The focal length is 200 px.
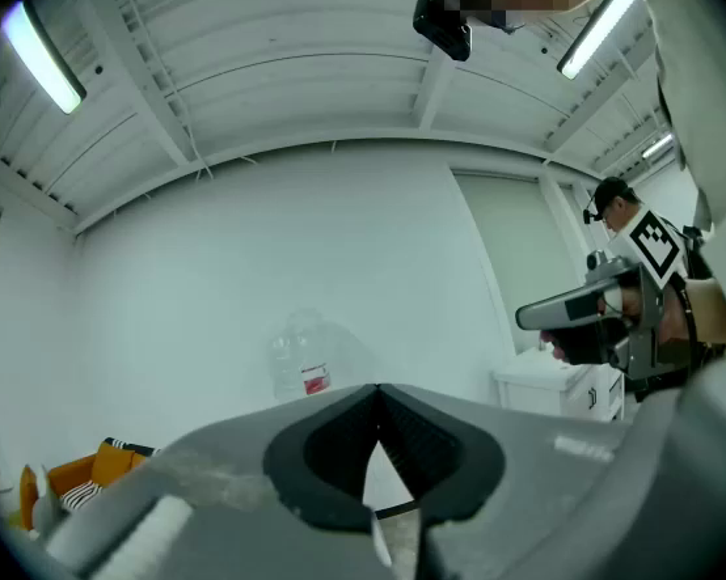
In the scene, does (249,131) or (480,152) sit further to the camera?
(480,152)

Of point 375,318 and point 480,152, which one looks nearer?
point 375,318

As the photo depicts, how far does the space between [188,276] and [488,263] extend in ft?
7.174

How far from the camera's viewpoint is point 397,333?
1169 mm

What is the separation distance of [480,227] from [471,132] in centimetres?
85.4

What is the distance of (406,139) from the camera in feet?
4.893

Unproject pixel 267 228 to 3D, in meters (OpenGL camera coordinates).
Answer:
(-0.652, 0.418, -1.250)

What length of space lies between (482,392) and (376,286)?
3.338 ft

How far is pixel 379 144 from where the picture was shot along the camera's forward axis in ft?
4.769

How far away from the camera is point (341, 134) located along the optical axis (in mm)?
1240

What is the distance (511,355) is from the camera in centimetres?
119.5

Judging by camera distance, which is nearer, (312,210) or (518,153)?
(312,210)

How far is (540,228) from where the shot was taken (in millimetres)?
1566

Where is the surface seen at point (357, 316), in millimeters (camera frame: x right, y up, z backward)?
(-35, -157, -1174)

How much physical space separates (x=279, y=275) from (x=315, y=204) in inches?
21.68

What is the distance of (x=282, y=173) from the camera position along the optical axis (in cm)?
133.8

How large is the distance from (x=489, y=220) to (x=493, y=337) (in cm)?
101.3

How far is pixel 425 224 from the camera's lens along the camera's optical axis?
1.329 m

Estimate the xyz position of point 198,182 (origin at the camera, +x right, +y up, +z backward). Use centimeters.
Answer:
(-142.1, 90.7, -129.0)

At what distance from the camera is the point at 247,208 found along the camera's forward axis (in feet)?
4.164

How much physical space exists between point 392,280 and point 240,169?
1.522 meters
